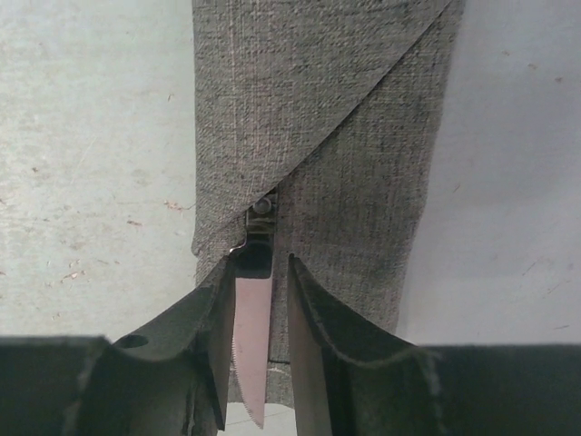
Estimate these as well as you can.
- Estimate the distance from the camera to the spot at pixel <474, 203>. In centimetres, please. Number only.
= 19.6
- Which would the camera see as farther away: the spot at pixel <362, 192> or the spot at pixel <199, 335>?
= spot at pixel <362, 192>
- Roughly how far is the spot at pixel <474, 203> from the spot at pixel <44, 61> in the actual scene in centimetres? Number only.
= 19.1
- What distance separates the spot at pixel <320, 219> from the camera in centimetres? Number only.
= 15.0
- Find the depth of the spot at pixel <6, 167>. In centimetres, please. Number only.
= 14.0
